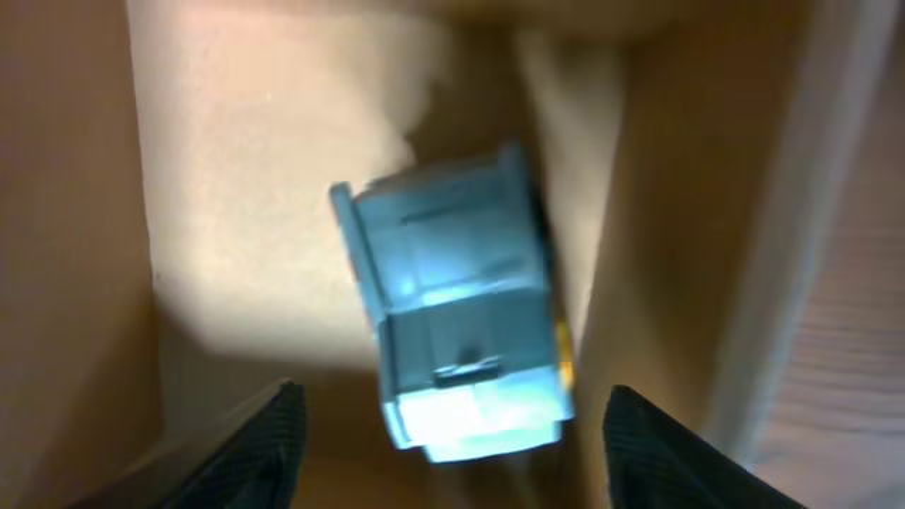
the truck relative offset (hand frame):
Right 0 centimeters, up 1 centimeter and forward 3 centimeters
